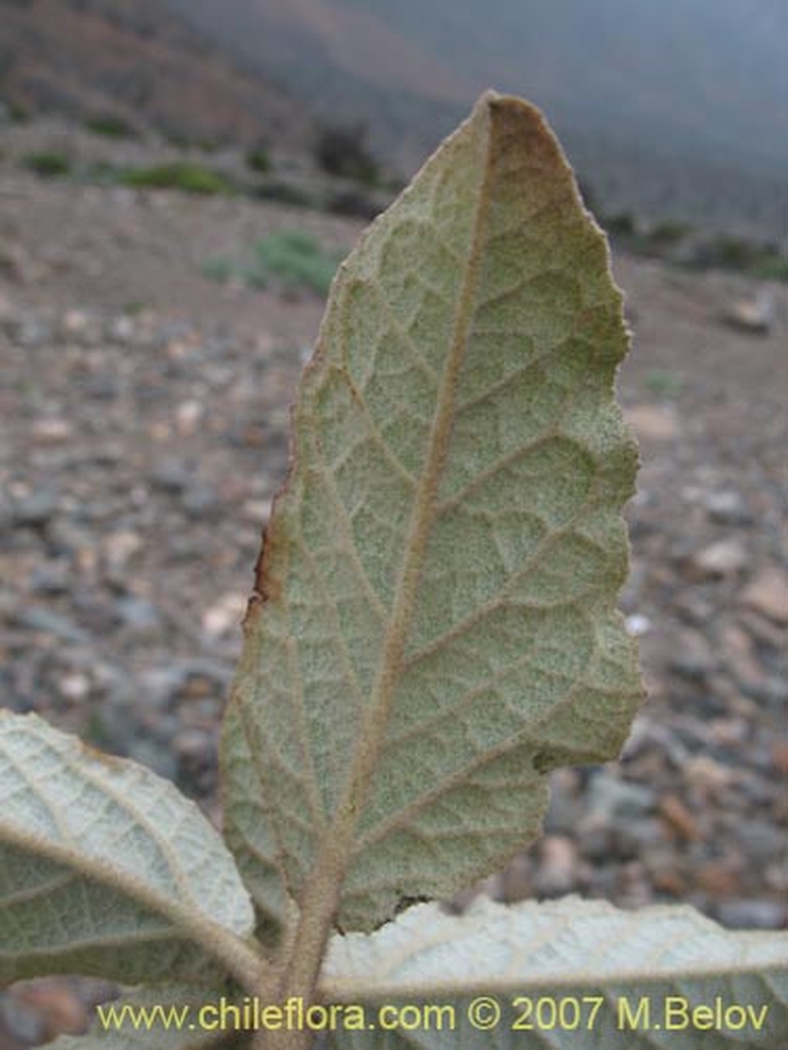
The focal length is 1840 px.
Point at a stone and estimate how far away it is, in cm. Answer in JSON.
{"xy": [618, 796], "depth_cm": 125.0}
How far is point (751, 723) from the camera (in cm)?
141.4
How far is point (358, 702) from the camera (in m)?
0.495
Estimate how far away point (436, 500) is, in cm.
48.6
